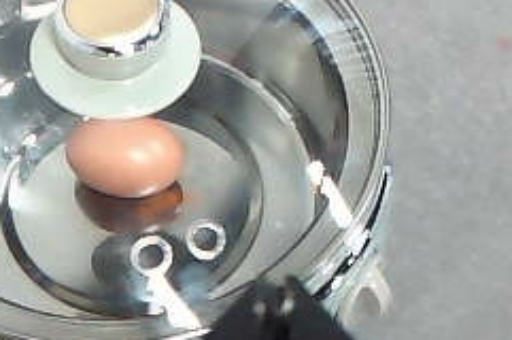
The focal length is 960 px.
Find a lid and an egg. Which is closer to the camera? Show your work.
Lid: at (115, 11), depth ≈ 38.3 cm
Egg: at (120, 156), depth ≈ 45.3 cm
Comparison: 38.3 < 45.3
Answer: lid
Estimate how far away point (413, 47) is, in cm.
63.1
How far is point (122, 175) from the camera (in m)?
0.464
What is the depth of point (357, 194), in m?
0.428
